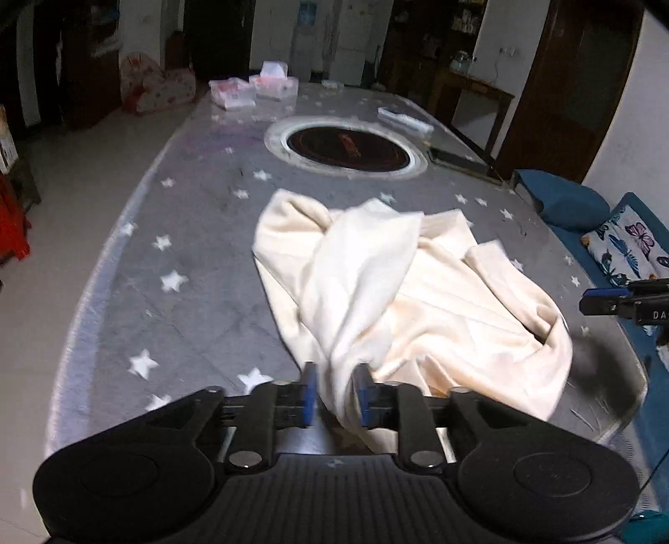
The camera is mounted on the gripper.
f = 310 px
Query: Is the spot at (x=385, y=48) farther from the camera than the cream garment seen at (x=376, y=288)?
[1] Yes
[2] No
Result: 1
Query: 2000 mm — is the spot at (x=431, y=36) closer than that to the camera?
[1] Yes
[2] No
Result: 2
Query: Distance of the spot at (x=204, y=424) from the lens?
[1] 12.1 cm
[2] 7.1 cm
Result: 2
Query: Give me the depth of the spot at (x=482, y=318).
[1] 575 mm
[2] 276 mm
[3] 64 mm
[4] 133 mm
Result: 2
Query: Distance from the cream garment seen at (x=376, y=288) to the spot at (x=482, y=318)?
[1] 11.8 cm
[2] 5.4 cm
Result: 1
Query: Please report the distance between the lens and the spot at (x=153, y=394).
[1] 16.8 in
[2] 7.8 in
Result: 2
